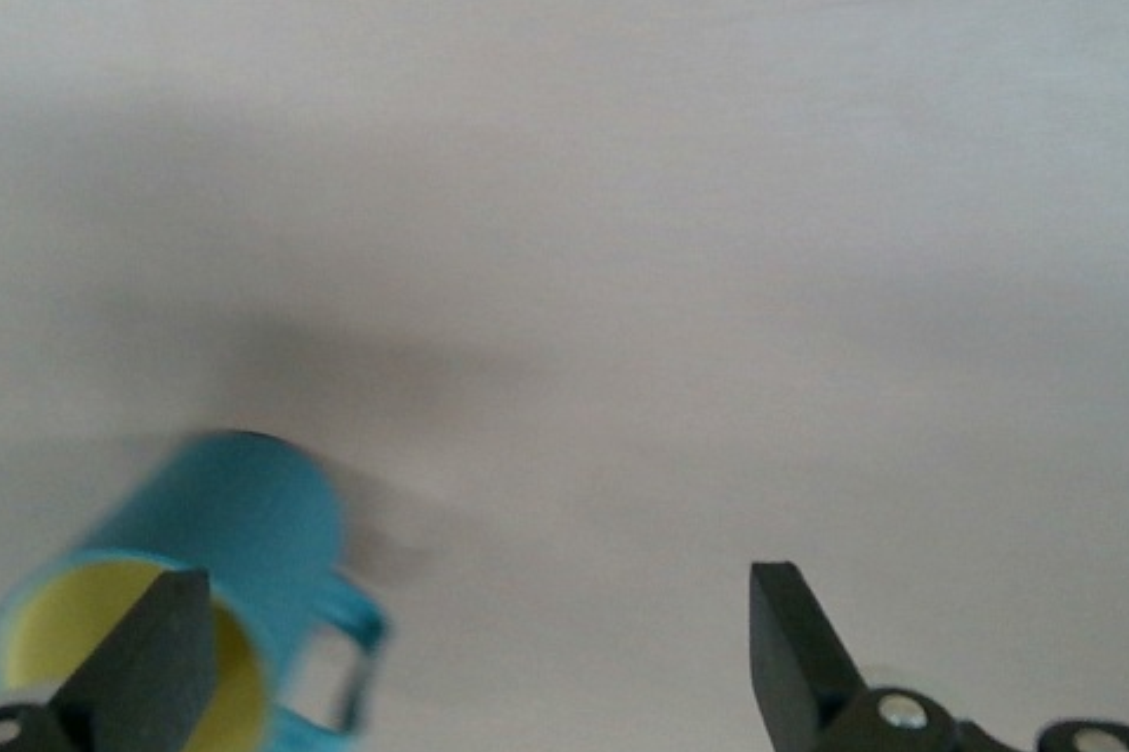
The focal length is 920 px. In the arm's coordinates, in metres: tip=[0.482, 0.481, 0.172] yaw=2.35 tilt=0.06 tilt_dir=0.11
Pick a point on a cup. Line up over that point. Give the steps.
Cup: pixel (241, 505)
Spot straight below the gripper: (526, 338)
Offset right in the picture: about -0.086 m
Offset up in the picture: about -0.039 m
Picture right, in the arm's axes = (cos(yaw), sin(yaw)) = (cos(2.35), sin(2.35)) = (-0.703, 0.711)
Picture up, in the arm's axes = (-sin(yaw), cos(yaw)) = (-0.711, -0.703)
Move = offset right * picture right + offset up * picture up = -0.086 * (-0.703, 0.711) + (-0.039) * (-0.711, -0.703) = (0.088, -0.034) m
Target = tip + move = (0.482, 0.481) + (0.088, -0.034) = (0.570, 0.447) m
Length of the move = sqrt(0.088^2 + (-0.034)^2) = 0.094 m
Lined up already (within 0.02 m)? 0.094 >= 0.02, so no
